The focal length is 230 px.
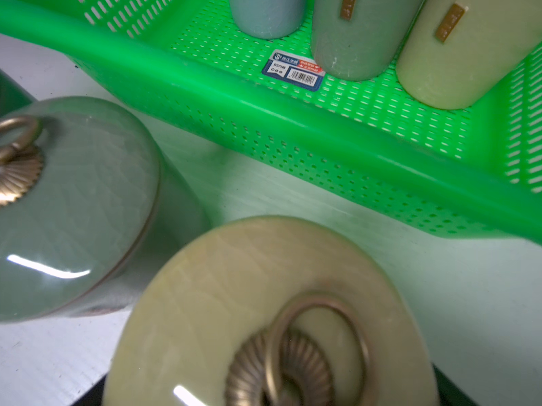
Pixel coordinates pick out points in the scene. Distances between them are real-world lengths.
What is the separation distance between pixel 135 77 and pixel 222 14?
0.202 meters

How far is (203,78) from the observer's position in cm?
8.0

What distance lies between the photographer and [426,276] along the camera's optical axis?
15.1 centimetres

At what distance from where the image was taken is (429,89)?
0.182 meters

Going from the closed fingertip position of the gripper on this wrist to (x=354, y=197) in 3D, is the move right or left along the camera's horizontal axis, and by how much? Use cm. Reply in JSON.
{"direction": "right", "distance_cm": 5.7}

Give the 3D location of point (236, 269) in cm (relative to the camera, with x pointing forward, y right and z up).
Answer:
(6.0, -0.9, -1.6)

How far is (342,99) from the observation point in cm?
19.8

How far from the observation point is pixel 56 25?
0.304ft

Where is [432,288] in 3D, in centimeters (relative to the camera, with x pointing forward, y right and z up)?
(14.9, 10.5, -5.2)

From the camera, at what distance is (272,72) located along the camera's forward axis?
0.208 meters

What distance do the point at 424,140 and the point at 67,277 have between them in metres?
0.229

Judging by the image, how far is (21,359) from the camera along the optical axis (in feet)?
0.442

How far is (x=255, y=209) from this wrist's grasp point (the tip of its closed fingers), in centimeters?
8.4

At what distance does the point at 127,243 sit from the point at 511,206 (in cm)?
11.7

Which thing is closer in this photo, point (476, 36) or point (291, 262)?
point (291, 262)

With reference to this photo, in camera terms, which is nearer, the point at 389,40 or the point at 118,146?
the point at 118,146

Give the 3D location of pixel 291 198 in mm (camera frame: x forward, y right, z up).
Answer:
(168, 16, 3)

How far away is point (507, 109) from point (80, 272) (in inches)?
10.88

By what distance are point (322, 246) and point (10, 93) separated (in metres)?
0.154

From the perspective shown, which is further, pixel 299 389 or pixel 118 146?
pixel 118 146

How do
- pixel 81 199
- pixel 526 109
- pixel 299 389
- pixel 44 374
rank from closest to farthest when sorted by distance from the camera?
pixel 299 389 < pixel 81 199 < pixel 44 374 < pixel 526 109

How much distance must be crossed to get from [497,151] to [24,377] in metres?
0.336

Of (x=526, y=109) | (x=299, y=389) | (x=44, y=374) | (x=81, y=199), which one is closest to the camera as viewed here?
(x=299, y=389)

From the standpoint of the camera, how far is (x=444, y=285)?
0.150 meters

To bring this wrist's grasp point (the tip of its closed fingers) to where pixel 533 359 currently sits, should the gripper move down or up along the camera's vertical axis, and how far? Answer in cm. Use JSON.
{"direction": "down", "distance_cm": 3.7}

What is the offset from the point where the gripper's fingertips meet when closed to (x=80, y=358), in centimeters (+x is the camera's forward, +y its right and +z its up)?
(3.9, -11.3, -3.5)

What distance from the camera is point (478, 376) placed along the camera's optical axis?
0.433 ft
